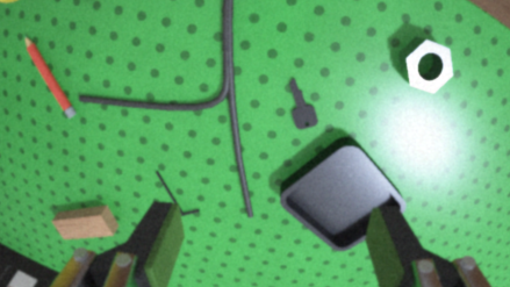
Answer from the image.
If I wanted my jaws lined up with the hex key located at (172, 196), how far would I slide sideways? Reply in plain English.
10.7 centimeters to the left.

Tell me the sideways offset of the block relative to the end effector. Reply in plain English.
21.7 centimeters to the left to line up with the block.

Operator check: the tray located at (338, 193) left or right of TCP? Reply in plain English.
The tray? right.

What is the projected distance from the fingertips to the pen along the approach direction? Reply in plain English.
15.7 centimeters in the pointing direction.

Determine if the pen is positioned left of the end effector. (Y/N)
Y

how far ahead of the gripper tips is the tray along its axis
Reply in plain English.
Close to 16.6 centimeters.

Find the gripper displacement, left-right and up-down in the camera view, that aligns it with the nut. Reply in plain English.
13.2 centimeters to the right and 2.9 centimeters up should do it.

